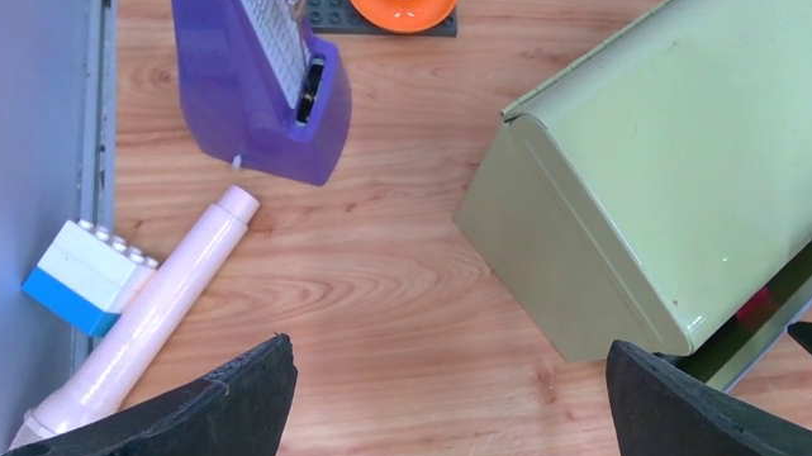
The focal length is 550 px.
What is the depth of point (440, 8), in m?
0.453
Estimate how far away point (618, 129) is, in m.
0.263
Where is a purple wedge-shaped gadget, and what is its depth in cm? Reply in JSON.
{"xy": [262, 80], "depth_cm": 32.2}
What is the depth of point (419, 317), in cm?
43.3
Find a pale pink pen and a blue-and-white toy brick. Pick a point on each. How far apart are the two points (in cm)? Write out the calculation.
Pale pink pen: pixel (150, 321), depth ~ 37.5 cm
Blue-and-white toy brick: pixel (85, 275), depth ~ 37.0 cm
Gap across the image ~ 5.2 cm
Depth gap = 37.5 - 37.0 = 0.5 cm
Straight-line distance = sqrt(gap across the image**2 + depth gap**2) = sqrt(5.2**2 + 0.5**2) = 5.2 cm
